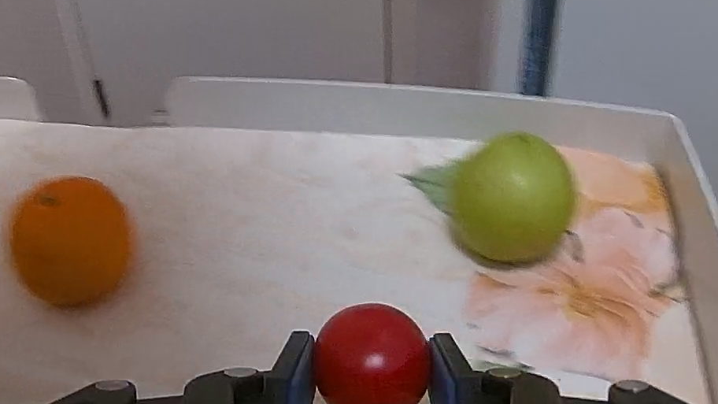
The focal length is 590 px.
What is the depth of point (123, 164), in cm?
30.4
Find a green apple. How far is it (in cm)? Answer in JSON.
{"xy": [514, 198], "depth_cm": 21.9}
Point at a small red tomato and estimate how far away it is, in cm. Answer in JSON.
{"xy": [369, 350], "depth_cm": 12.7}
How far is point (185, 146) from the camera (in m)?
0.312
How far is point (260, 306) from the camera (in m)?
0.229
